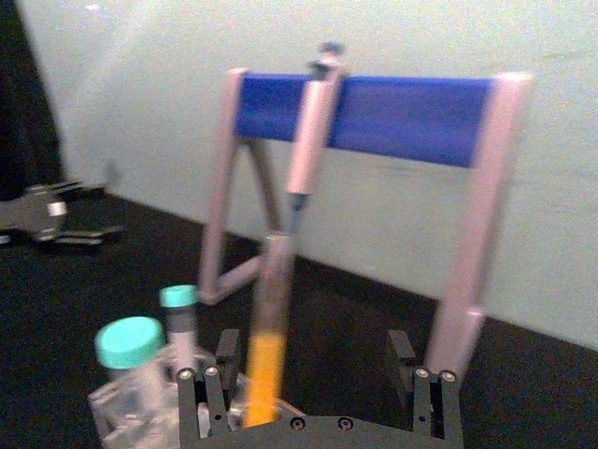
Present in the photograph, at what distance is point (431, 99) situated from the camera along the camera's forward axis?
29.7 centimetres

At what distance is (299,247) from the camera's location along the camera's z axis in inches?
22.75

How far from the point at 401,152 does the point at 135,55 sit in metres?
0.56

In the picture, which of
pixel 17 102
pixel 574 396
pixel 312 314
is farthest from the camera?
pixel 17 102

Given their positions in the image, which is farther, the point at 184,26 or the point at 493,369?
the point at 184,26

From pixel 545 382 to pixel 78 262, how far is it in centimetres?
60.7

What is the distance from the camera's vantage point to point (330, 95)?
326 millimetres

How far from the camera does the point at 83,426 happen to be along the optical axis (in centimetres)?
29.9

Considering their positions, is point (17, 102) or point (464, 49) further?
point (17, 102)

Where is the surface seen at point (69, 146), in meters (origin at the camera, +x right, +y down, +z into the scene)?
(-0.552, -0.191, 0.887)

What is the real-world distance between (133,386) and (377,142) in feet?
0.86

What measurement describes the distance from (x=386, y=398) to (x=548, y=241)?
236mm

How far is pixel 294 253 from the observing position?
0.59 m

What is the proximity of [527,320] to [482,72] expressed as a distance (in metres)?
0.28

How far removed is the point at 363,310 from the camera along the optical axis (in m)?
0.45

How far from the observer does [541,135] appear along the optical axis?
357 mm

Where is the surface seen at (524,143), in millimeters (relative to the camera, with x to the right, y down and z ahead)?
(230, -82, 367)

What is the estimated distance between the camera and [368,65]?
1.408ft

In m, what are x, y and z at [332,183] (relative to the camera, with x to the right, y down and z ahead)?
(0.049, -0.057, 0.511)

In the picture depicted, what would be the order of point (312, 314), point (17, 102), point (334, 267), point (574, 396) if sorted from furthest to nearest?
point (17, 102) > point (334, 267) > point (312, 314) > point (574, 396)

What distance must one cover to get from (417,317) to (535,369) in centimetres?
12.5

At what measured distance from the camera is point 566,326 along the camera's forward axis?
399 mm

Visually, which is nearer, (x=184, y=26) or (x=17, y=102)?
(x=184, y=26)
